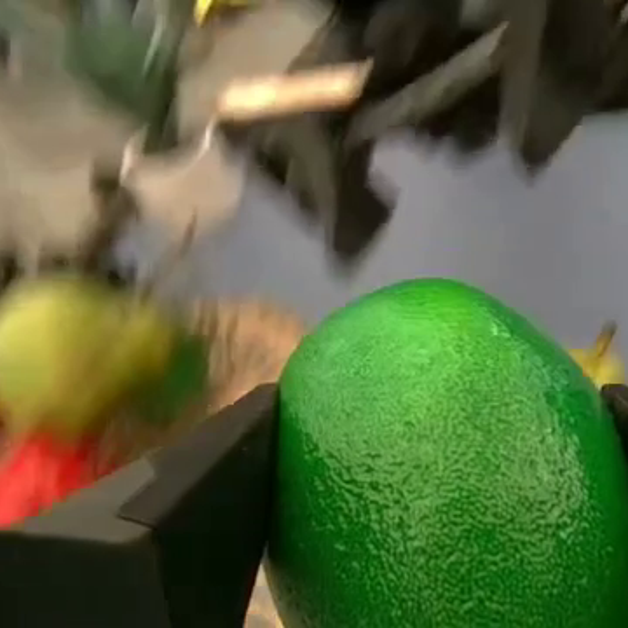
If the arm is centered on the pear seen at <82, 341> and needs to be centered on the green fruit seen at <454, 524>, does it move left or right in the camera view? right
If something is placed just right of the green fruit seen at <454, 524> in the picture, is it on the side of the green fruit seen at <454, 524> that faces the pear? no
With y measured downward from the top of the image, whose center has the lower y number, the green fruit seen at <454, 524> or the pear? the pear
